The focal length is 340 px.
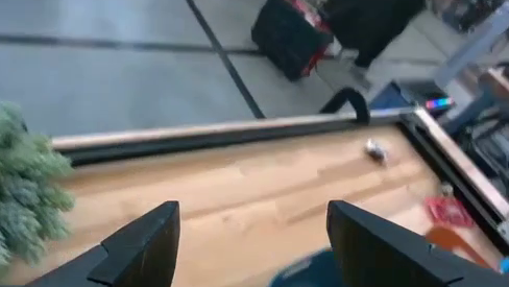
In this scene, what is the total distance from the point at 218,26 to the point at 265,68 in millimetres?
489

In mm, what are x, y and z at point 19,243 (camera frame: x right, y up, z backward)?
(-166, -70, -221)

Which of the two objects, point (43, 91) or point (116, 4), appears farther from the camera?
point (116, 4)

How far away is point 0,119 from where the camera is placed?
0.775ft

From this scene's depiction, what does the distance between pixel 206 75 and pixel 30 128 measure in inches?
41.88

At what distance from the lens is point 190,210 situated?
1.350ft

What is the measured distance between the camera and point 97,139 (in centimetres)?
40.1

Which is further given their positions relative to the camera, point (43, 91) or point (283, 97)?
point (283, 97)

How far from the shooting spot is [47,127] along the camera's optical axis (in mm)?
1358

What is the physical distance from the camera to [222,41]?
245.4cm

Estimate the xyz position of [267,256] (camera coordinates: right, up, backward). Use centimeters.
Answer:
(1.6, -14.2, -42.2)

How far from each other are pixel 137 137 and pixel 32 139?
169 mm

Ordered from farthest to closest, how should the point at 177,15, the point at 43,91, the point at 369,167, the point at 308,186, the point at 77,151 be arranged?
the point at 177,15
the point at 43,91
the point at 369,167
the point at 308,186
the point at 77,151

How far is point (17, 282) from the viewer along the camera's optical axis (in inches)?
11.03

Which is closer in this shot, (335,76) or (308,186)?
(308,186)

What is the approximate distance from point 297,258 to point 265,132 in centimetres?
20.8

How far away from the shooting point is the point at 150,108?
1700mm

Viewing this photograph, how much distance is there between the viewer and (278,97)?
2.297 meters

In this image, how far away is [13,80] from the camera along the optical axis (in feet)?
4.665

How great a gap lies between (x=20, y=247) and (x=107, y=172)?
174 mm

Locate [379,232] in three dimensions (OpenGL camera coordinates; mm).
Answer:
(30, -21, -82)

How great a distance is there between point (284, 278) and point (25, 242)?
0.819 ft

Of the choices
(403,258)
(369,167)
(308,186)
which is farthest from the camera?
(369,167)
